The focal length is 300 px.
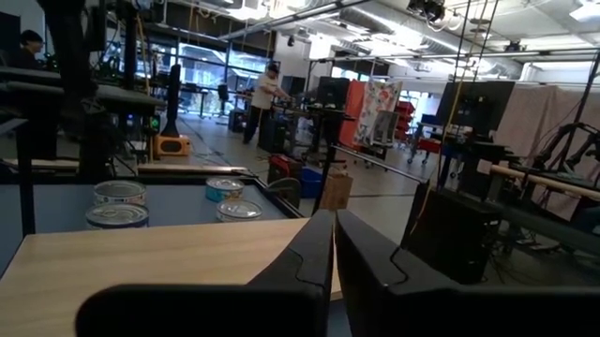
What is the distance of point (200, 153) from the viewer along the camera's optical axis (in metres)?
3.723

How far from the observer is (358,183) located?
4.161m

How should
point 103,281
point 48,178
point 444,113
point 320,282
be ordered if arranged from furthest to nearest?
point 444,113 → point 48,178 → point 103,281 → point 320,282

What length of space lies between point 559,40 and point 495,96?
331.7cm

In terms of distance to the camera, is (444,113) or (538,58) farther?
(538,58)

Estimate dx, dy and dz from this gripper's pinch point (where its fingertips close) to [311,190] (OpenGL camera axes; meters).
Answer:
(0.088, -0.186, -3.052)

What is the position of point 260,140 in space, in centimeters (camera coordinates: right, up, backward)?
(-65.4, 46.4, -476.8)

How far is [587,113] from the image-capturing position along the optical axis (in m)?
2.523

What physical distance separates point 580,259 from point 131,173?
9.721 feet

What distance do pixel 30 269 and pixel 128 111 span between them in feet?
3.130

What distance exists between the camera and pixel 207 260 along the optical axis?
362 millimetres

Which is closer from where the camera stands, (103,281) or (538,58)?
(103,281)

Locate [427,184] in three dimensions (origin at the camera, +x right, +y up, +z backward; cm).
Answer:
(93.9, -10.6, -227.6)

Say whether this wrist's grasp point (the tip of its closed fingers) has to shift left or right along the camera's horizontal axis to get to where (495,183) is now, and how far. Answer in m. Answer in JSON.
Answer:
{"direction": "right", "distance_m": 1.500}

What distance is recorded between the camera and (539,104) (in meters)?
3.551

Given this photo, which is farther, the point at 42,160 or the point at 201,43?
the point at 201,43

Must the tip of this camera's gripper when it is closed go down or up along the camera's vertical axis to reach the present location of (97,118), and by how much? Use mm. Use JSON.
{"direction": "up", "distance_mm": 123}

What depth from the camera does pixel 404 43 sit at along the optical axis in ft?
16.543

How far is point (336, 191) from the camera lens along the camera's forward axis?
10.074 ft

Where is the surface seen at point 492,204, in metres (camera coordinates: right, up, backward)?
(1.426, -0.254, -2.270)

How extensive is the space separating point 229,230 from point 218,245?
47mm

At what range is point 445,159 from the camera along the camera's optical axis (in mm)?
2851

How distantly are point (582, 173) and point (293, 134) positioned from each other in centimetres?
327.3

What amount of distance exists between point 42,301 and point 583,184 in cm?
279.9

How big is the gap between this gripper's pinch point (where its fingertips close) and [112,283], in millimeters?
286

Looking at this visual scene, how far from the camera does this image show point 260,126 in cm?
479.1

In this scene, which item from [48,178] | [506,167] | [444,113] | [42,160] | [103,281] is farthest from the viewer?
[444,113]
